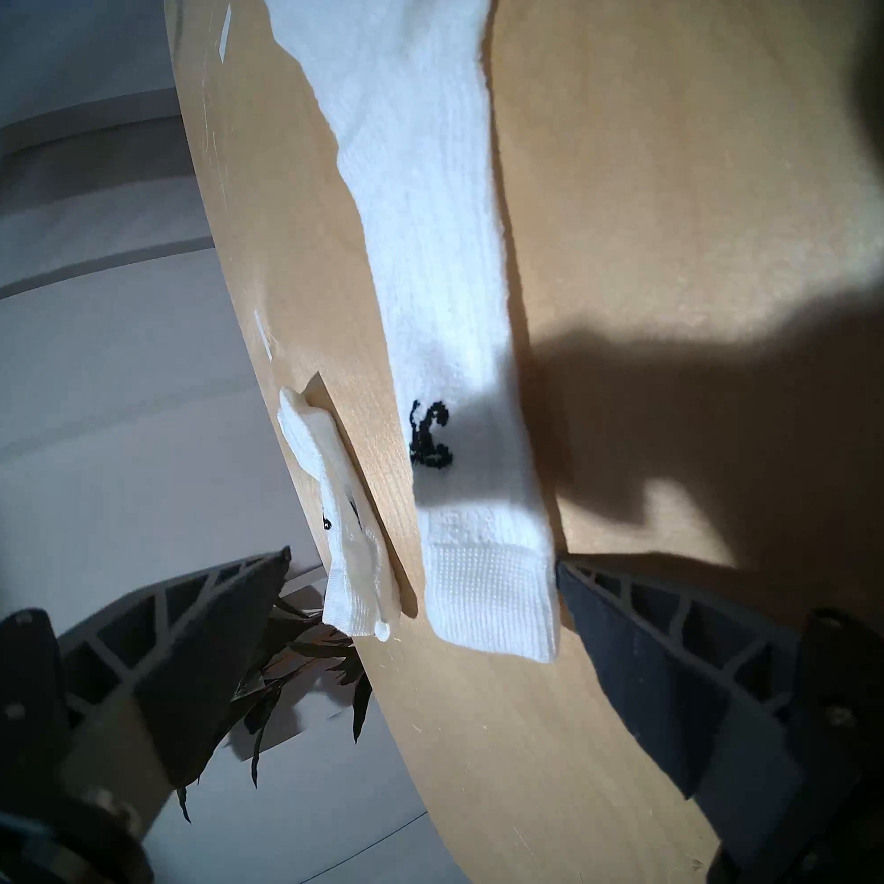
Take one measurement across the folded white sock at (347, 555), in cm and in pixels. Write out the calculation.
Actual size ~ 12.8 cm
Edges: (314, 407), (366, 635)
Size in the image = sqrt((366 - 314)**2 + (635 - 407)**2) = 234 px
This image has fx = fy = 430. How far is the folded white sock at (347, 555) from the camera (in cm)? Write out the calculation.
Distance from the camera = focal length * actual size / size in the image = 430 * 12.8 / 234 = 23.5 cm
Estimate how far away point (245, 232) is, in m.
0.30
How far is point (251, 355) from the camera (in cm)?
42.5
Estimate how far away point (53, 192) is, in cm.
139.2
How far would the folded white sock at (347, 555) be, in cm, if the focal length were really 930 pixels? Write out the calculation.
Distance from the camera = focal length * actual size / size in the image = 930 * 12.8 / 234 = 50.9 cm
